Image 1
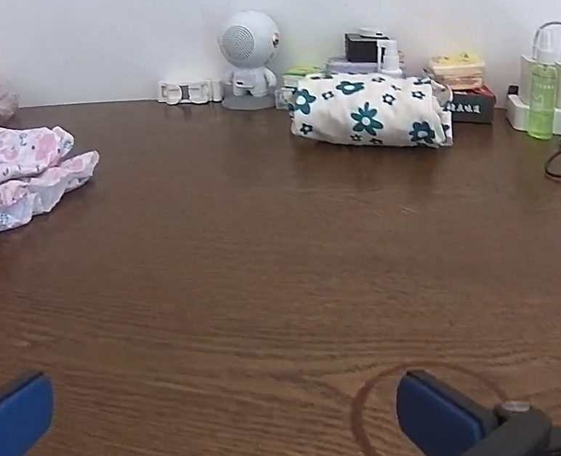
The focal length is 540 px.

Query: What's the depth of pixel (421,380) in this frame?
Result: Around 12 cm.
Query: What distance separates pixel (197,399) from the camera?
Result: The camera is 25 cm from pixel (197,399).
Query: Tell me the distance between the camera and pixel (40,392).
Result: Close to 11 cm.
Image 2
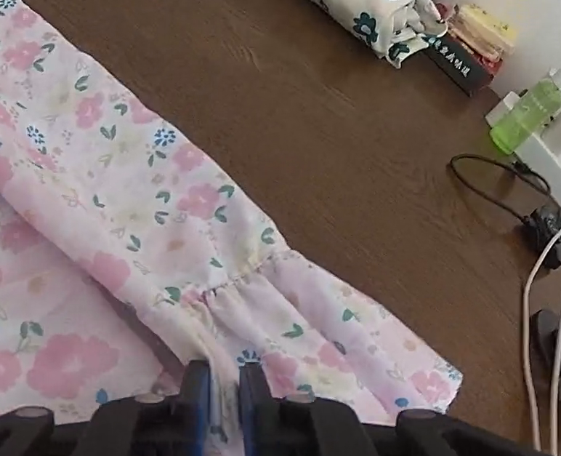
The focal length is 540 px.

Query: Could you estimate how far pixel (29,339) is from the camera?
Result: The camera is 15 cm from pixel (29,339).
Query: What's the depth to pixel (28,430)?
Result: It's 7 cm away.
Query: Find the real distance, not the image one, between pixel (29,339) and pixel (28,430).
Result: Roughly 8 cm.
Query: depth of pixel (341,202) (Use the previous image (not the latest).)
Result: Its depth is about 44 cm.
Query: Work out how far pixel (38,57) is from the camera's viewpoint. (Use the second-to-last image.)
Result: The camera is 83 cm from pixel (38,57).
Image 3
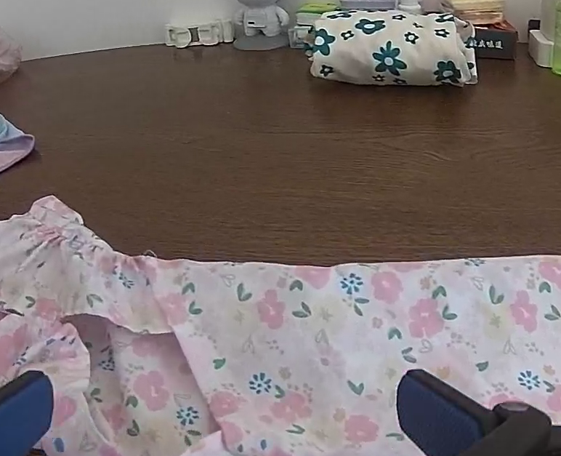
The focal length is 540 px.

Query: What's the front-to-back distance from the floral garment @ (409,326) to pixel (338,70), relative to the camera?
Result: Estimated 28 cm.
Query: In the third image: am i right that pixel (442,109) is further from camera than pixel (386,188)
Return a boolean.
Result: True
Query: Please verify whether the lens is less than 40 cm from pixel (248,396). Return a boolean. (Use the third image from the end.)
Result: True
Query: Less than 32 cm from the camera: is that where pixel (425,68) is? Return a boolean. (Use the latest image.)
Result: False
